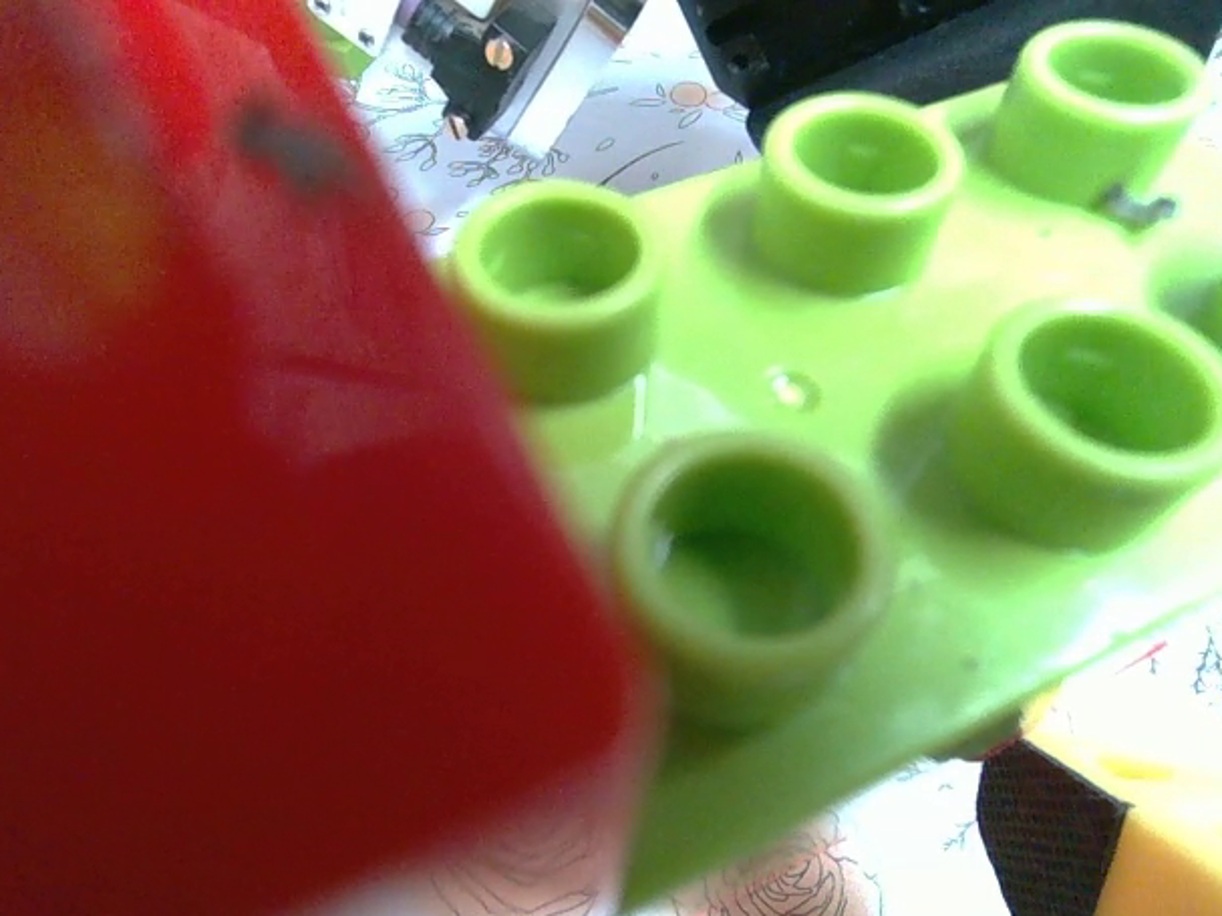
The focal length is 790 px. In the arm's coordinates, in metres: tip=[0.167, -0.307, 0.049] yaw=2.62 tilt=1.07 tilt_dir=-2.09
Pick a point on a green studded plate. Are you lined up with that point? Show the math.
Green studded plate: at (906, 401)
Where the gripper would land if lowered straight down: (608, 834)
Gap right in the image ~ 0.023 m
Gap up in the image ~ 0.011 m
Image right, in the arm's axes = (cos(yaw), sin(yaw)) = (cos(2.62), sin(2.62)) = (-0.867, 0.498)
Image up, in the arm's axes = (-sin(yaw), cos(yaw)) = (-0.498, -0.867)
Move = gap right * image right + gap up * image up = 0.023 * (-0.867, 0.498) + 0.011 * (-0.498, -0.867) = (-0.025, 0.002) m
New position = tip + move = (0.167, -0.307) + (-0.025, 0.002) = (0.142, -0.305) m
Distance to move = sqrt((-0.025)**2 + 0.002**2) = 0.025 m
Lined up (within 0.02 m)? 0.025 >= 0.02, so no
